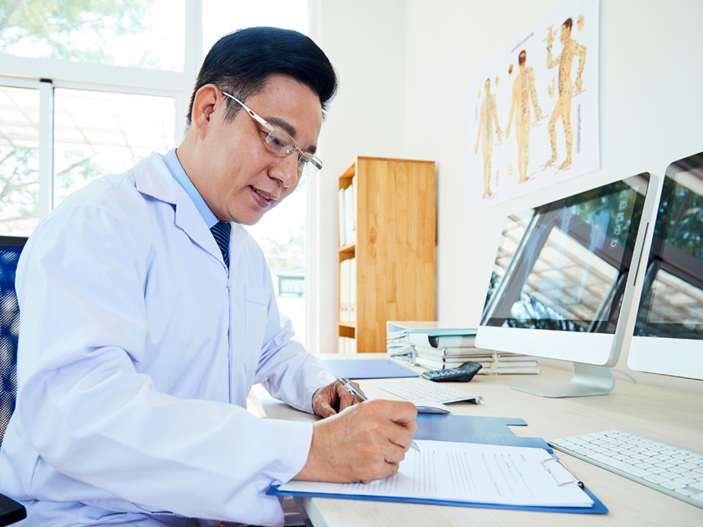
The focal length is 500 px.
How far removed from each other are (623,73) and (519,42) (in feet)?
1.91

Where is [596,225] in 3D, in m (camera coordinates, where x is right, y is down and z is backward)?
(0.54, -0.08, -1.11)

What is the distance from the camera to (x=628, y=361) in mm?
899

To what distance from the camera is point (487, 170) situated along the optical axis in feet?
6.96

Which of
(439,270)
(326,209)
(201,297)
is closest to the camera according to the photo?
(201,297)

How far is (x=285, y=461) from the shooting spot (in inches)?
23.9

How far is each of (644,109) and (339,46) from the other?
7.47 ft

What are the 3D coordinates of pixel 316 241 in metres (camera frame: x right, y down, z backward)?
(-0.22, -0.14, -3.17)

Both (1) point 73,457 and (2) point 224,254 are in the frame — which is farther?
(2) point 224,254

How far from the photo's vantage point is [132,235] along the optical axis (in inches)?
31.1

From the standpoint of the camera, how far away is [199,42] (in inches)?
128

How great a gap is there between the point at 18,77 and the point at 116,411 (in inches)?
129

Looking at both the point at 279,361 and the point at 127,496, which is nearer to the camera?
the point at 127,496

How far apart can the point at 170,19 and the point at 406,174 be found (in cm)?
195

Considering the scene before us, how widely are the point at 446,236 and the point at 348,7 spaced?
1.74 m

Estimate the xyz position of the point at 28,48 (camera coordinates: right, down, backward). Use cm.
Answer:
(-198, -132, -300)

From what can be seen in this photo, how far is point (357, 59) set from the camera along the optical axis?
3.22m

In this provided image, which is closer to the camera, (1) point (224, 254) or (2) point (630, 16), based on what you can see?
(1) point (224, 254)

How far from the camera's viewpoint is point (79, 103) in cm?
313

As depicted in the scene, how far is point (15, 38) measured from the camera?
9.79 feet

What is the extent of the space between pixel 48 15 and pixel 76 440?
3.39 metres

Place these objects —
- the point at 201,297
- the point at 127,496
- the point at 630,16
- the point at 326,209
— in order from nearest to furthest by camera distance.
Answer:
the point at 127,496 → the point at 201,297 → the point at 630,16 → the point at 326,209

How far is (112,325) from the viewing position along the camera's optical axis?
65 centimetres
